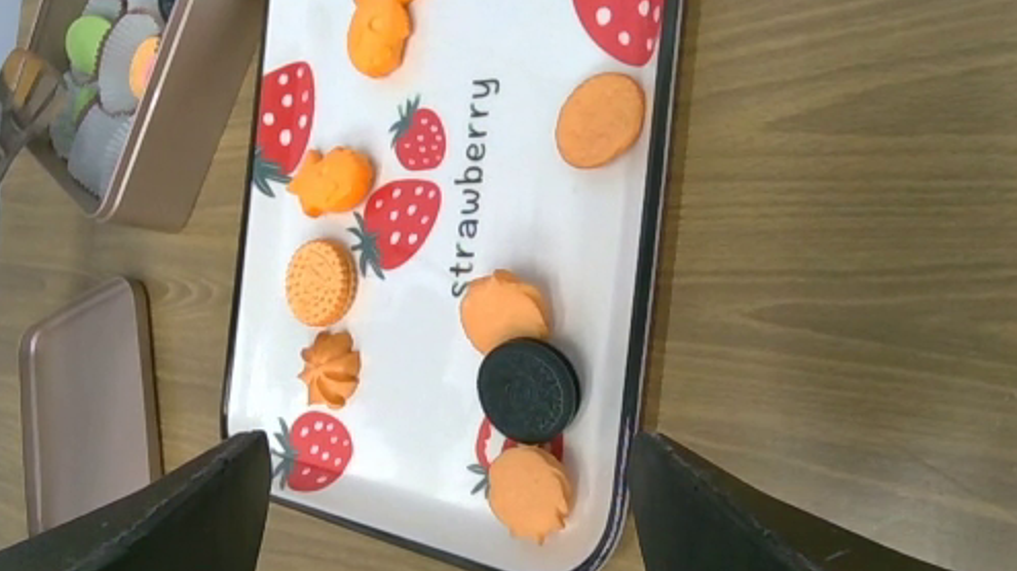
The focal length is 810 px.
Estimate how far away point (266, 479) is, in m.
0.149
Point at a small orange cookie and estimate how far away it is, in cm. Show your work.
Pixel: (598, 124)
Edge pixels: (600, 74), (600, 165)
Size in pixels = 165 - 74 = 91 px
True size ~ 3.9 cm
Distance from the camera = focal length * true size / size in pixels = 810 * 3.9 / 91 = 34.7 cm
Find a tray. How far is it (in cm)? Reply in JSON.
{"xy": [498, 50], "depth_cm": 38.7}
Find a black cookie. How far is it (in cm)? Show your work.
Pixel: (526, 374)
Edge pixels: (491, 353), (564, 426)
Size in pixels = sqrt((564 - 491)**2 + (426 - 353)**2) = 103 px
True size ~ 4.4 cm
Distance from the camera = focal length * true size / size in pixels = 810 * 4.4 / 103 = 34.6 cm
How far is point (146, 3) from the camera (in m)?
0.554
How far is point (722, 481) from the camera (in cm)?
11.2
